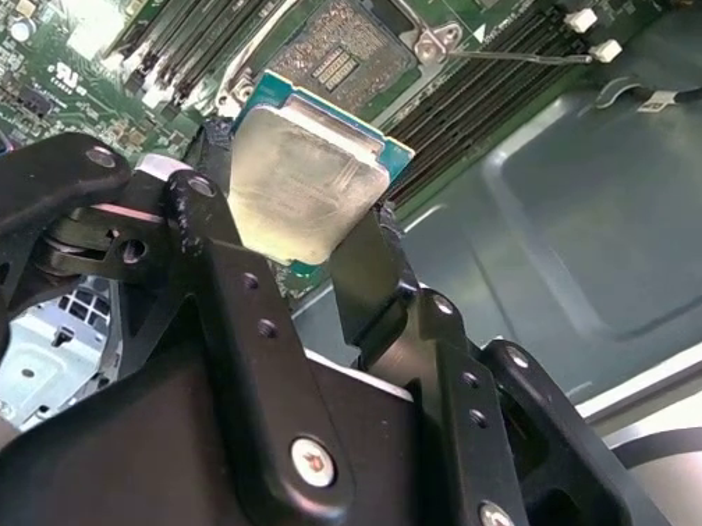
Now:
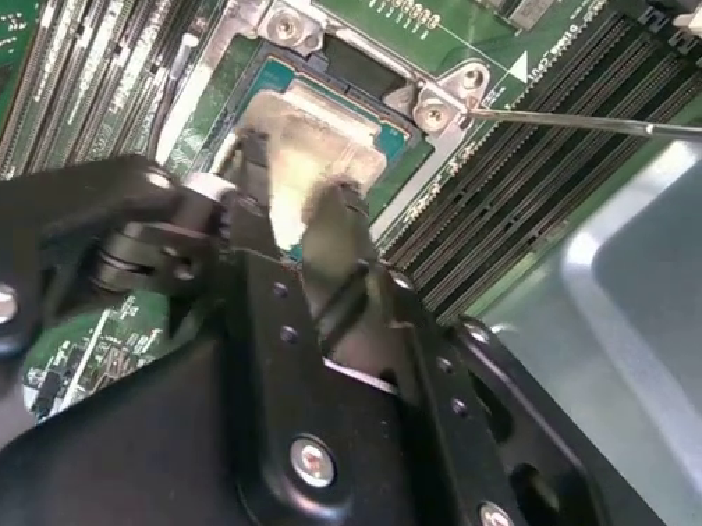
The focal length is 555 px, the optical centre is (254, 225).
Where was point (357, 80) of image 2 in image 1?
[386, 20]
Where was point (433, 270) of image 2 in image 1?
hidden
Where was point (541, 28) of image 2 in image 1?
[495, 11]
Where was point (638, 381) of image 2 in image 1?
[514, 222]
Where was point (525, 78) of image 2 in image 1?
[481, 40]
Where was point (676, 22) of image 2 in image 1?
[564, 19]
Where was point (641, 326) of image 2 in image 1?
[521, 196]
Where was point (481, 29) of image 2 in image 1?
[462, 4]
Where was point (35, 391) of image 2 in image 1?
hidden
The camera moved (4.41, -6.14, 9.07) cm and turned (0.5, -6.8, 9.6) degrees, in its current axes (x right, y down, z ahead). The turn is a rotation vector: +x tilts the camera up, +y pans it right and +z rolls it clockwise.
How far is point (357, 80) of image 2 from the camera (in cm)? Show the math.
In image 1: (386, 20)
Lens distortion: small
With the camera's turn undone = (386, 20) rotated by (-0.5, 6.8, -9.6) degrees = (420, -6)
Parallax in y = -6 − 80 = -86 px
Pixels from centre = -6 − 225 = -231 px
Depth = (focal length × move down − pixels from centre × move ahead) ÷ parallax = (555 × (-6.14) − (-231) × 9.07) ÷ (-86) = (-3407.7 − (-2095.17)) ÷ (-86) = -1312.53 ÷ (-86) = 15.3 cm
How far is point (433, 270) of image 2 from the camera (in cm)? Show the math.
In image 1: hidden, so can't triangulate
Estimated depth ≈ 18.3 cm
